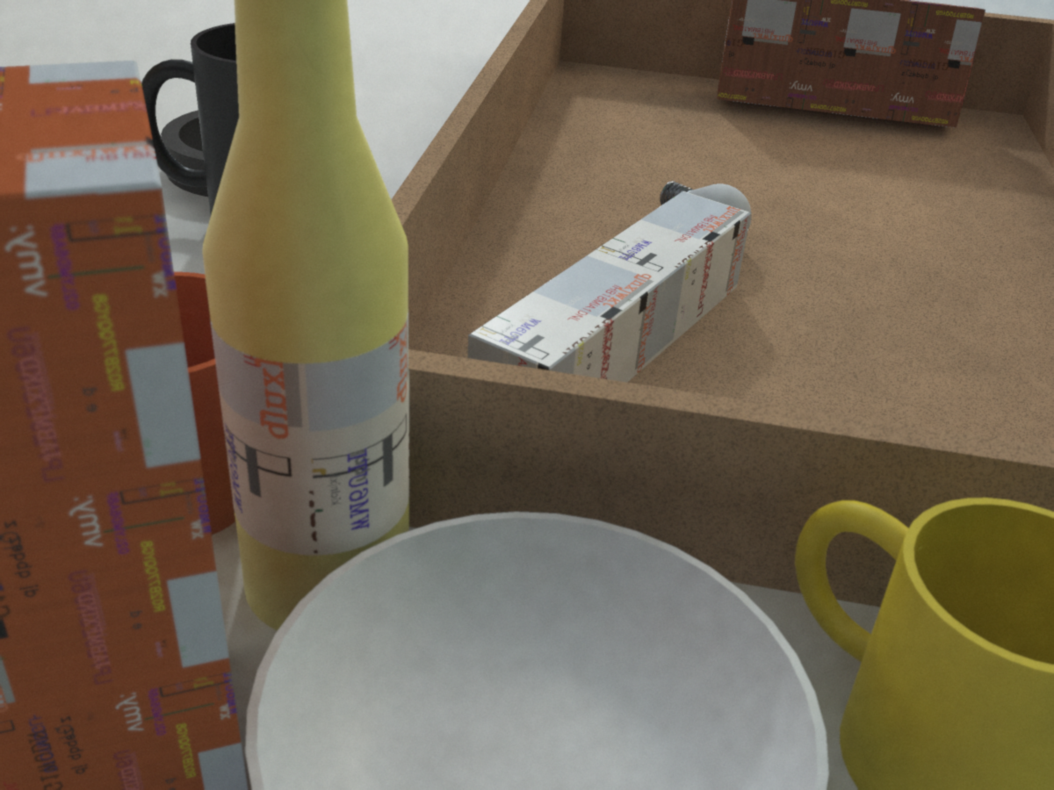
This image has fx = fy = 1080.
[request] In three-dimensional space, how far apart are pixel (x=793, y=302) and the mug seen at (x=932, y=665)?
[reply] 32.0 centimetres.
[request] distance from camera to the mug seen at (x=932, y=665)?
[reply] 29.7 centimetres.
[request] How much extra depth does the box seen at (x=624, y=295) have over pixel (x=552, y=605)?
[reply] 11.4 centimetres.
[request] Give me the depth of pixel (x=472, y=406).
[reply] 38.9 centimetres.
[request] closer one? pixel (x=531, y=254) / pixel (x=286, y=537)
[reply] Pixel (x=286, y=537).
[request] Compute the depth of pixel (x=793, y=302) in camera coordinates.
[reply] 58.9 centimetres.
